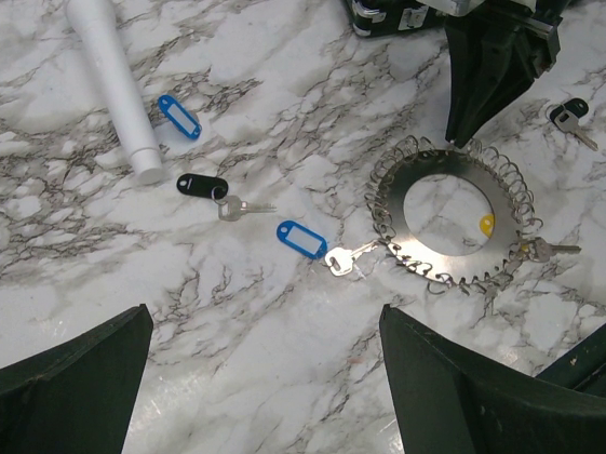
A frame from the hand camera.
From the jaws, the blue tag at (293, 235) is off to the right as seen in the photo.
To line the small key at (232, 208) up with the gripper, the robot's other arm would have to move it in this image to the right.
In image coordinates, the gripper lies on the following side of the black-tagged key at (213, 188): right.
